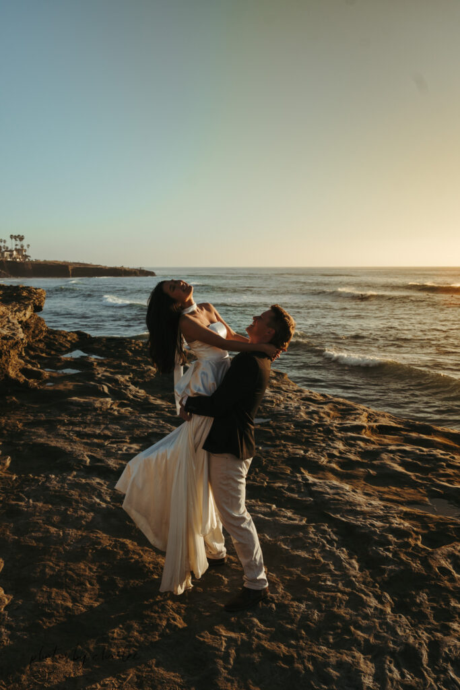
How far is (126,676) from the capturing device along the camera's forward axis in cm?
205

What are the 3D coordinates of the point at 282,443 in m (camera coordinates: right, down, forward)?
(0.66, 1.24, 5.21)

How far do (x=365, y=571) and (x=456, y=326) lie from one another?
758 inches

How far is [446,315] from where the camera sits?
2408 centimetres

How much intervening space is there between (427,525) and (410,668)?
4.97 ft

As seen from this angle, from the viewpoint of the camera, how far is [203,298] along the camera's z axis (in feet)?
121

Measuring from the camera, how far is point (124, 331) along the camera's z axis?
56.2 ft

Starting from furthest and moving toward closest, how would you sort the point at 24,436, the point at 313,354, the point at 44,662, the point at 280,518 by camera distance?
the point at 313,354, the point at 24,436, the point at 280,518, the point at 44,662

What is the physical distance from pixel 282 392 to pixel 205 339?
5.05 m

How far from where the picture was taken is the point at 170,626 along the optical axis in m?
2.38

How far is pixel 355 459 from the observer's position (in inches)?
190

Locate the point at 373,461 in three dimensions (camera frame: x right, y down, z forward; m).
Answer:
(1.66, 1.35, 4.78)

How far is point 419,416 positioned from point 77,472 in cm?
600

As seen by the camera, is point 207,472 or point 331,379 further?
point 331,379

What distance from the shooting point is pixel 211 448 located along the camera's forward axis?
2.56m

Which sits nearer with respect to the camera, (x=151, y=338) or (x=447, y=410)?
(x=151, y=338)

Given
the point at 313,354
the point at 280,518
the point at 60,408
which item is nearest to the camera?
the point at 280,518

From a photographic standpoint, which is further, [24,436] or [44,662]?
[24,436]

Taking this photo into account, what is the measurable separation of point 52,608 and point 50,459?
2064 mm

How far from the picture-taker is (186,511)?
2.59m

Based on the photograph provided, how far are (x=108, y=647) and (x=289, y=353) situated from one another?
11187 millimetres

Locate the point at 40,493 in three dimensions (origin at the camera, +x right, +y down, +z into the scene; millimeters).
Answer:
(-1677, 1311, 3646)

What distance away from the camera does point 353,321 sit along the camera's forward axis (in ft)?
70.3
